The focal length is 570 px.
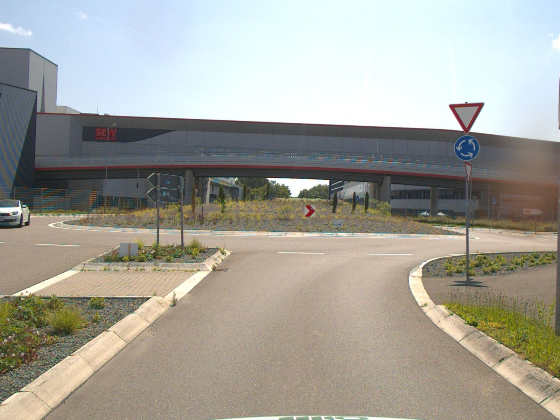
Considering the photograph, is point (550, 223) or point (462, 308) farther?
point (550, 223)

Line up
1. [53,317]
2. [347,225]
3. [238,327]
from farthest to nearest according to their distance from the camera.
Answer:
[347,225]
[238,327]
[53,317]

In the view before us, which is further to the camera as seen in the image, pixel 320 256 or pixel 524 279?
pixel 320 256

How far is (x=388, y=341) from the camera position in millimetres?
6511

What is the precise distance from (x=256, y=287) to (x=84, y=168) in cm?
6480

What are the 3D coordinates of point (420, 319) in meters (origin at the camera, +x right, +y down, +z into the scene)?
(1.91, 1.42, 7.62)

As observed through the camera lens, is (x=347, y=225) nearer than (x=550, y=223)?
Yes

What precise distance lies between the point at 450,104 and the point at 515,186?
60.2 meters

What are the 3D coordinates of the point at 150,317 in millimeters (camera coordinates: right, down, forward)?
(-1668, 1321, 7321)

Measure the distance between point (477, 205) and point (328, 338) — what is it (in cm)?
5489

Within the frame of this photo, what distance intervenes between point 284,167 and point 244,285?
59547mm

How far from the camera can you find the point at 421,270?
1282 cm

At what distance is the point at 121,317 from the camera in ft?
23.3

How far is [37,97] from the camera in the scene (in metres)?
69.1

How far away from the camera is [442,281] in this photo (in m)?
11.5

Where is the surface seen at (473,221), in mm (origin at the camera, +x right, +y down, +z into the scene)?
(20144, 1094, 58296)

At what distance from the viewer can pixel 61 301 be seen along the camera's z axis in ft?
25.1

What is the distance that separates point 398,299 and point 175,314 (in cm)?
369

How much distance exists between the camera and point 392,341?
650cm

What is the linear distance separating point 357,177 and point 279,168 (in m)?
9.95

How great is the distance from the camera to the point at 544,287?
1063 cm

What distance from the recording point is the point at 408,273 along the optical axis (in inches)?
506

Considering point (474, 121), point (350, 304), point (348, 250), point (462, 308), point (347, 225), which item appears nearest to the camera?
point (462, 308)
